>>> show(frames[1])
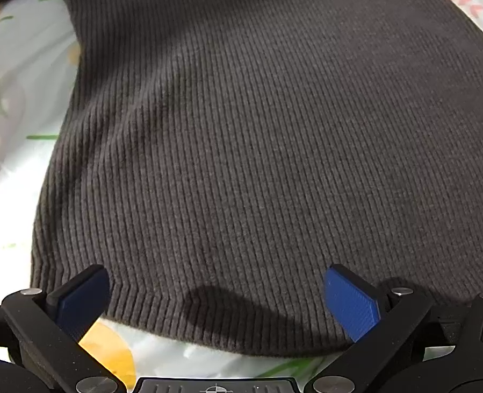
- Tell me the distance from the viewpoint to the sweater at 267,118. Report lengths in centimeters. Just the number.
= 24.3
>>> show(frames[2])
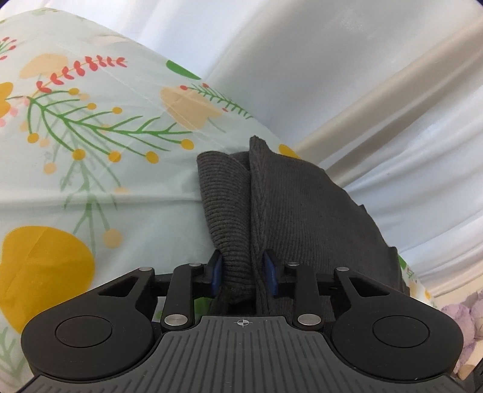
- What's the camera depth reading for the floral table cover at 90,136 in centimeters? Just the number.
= 14.6
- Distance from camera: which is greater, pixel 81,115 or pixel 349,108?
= pixel 349,108
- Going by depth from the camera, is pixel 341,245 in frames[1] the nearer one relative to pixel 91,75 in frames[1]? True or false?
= true
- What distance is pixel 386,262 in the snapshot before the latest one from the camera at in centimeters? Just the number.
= 20.3
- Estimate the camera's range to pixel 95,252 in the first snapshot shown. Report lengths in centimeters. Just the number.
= 20.4
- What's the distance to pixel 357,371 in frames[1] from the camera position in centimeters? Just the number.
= 6.8
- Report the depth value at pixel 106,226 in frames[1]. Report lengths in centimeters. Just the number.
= 21.1
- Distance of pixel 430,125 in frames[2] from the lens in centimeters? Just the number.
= 28.2
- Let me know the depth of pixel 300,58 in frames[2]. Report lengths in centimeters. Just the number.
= 26.5
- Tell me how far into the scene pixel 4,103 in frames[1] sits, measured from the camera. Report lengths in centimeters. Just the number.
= 25.4
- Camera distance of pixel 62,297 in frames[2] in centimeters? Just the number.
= 8.7
